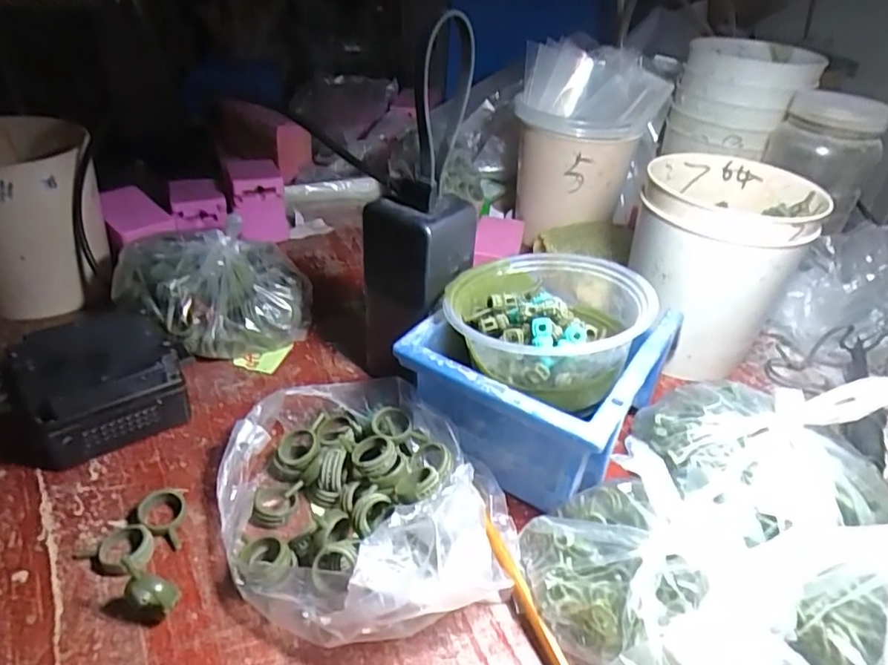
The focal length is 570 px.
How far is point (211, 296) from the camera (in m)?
0.396
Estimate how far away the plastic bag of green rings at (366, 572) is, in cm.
30.1
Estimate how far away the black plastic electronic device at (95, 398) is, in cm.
34.8
